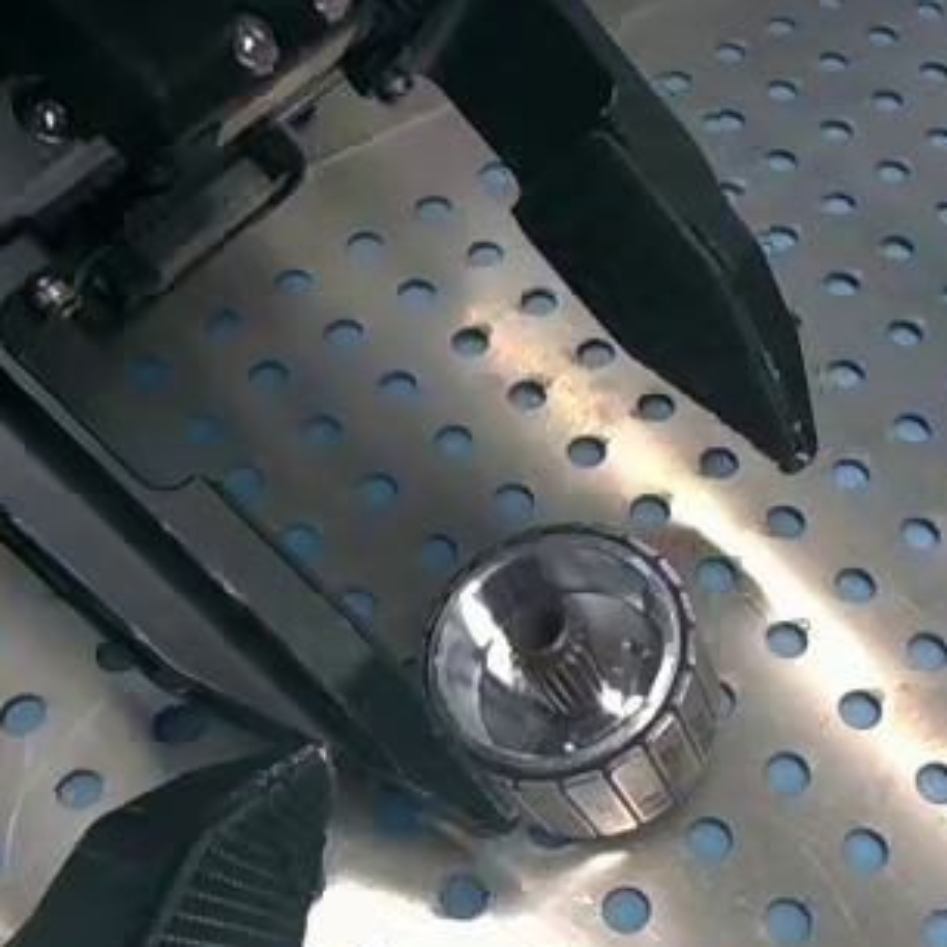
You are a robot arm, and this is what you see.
Need depth of the shiny silver ribbed roller located at (x=569, y=672) from the camera.
a) 0.047 m b) 0.160 m c) 0.087 m
b
Does a 0.07 m opening suffice to grasp the shiny silver ribbed roller located at (x=569, y=672) across its width?
a) Yes b) No
a
